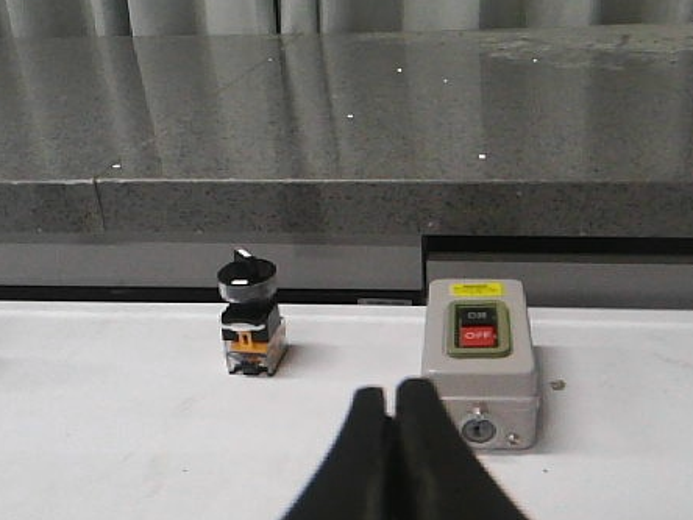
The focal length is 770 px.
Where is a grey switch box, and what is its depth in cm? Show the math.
Pixel: (479, 363)
Edge pixels: (422, 363), (534, 363)
Size in the image = 534 - 422 = 112 px
Real size ≈ 5.6 cm
Depth = focal length · real size / size in the image = 770 · 5.6 / 112 = 38.5 cm
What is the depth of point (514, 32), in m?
1.006
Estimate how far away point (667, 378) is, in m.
0.450
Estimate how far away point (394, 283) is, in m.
0.545
